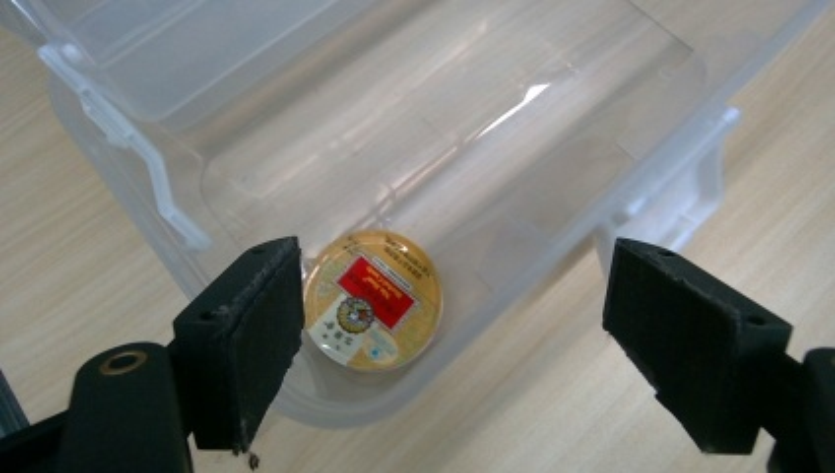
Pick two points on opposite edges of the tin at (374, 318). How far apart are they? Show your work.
True span ≈ 6.9 cm
Edges: (374, 231), (374, 371)
Span in the image = 371 − 231 = 140 px
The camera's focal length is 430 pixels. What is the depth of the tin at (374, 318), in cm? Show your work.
Distance from the camera = focal length × true span / span in the image = 430 × 6.9 / 140 = 21.2 cm
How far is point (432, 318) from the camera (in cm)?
21.0
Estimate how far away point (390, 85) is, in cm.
27.7
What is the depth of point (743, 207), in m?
0.25
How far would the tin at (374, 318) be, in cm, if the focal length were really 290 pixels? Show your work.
Distance from the camera = focal length × true span / span in the image = 290 × 6.9 / 140 = 14.3 cm
